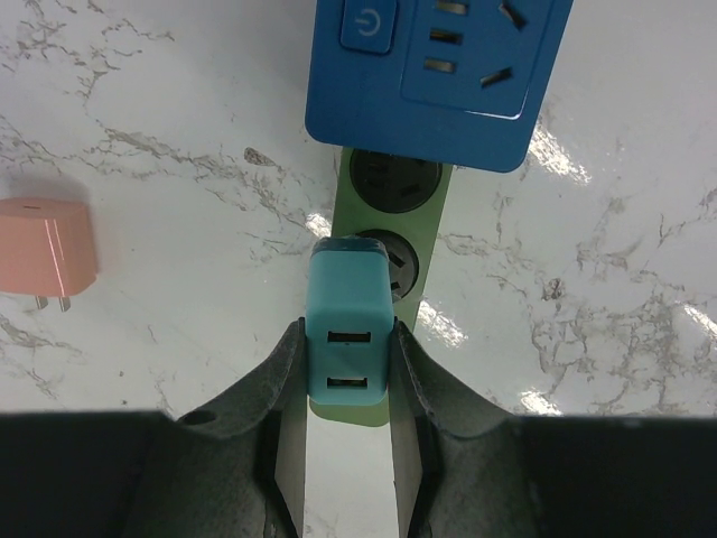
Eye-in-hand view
### how long is the teal two-port plug
5.5 cm.

### is the teal two-port plug thinner than 1 cm across
no

### farther from camera: the green power strip or the blue socket adapter at pixel <439, 81>?
The green power strip, it's more distant.

### Taking depth into account, what's the distance between the blue socket adapter at pixel <439, 81> and the teal two-port plug at pixel <350, 305>?
I'd say 6.3 cm.

